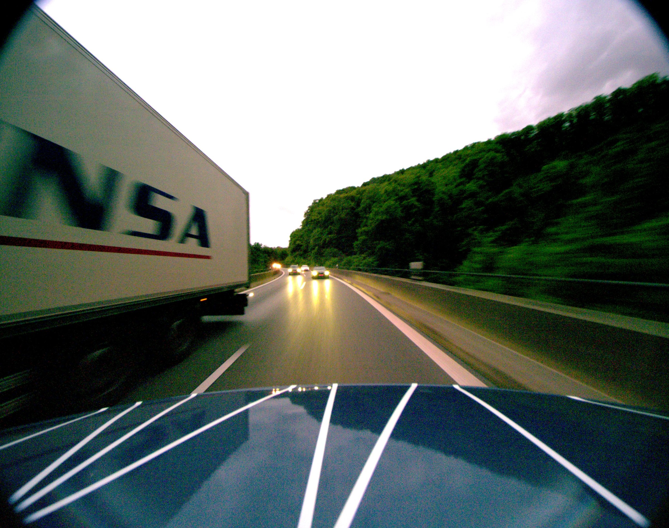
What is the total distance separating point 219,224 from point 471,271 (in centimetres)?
2036

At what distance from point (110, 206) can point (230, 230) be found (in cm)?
324

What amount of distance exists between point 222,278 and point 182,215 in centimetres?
182

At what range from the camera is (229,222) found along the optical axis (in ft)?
19.1

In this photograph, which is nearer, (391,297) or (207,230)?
(207,230)

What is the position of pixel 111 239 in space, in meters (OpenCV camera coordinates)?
(-2.59, -0.31, 2.72)

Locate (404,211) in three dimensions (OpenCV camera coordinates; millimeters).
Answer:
(21592, -17157, 73380)

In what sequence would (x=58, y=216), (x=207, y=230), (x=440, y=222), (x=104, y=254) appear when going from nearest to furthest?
(x=58, y=216), (x=104, y=254), (x=207, y=230), (x=440, y=222)

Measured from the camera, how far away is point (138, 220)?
10.2 ft

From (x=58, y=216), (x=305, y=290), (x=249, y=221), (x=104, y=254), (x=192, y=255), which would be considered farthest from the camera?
(x=305, y=290)

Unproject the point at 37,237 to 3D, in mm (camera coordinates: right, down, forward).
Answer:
(-2592, -252, 2042)

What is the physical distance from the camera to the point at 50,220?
2.13 m

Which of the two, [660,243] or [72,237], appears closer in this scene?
[72,237]

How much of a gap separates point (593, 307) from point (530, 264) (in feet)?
17.3

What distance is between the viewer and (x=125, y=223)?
2887mm

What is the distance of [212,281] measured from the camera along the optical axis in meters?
4.95

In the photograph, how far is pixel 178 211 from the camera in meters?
3.93

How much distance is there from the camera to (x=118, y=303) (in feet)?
9.20

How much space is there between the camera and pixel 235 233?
617 cm

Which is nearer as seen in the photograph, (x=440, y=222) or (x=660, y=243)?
(x=660, y=243)

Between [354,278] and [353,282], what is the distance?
8.39ft

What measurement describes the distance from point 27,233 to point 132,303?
126 cm

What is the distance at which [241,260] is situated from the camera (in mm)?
6624
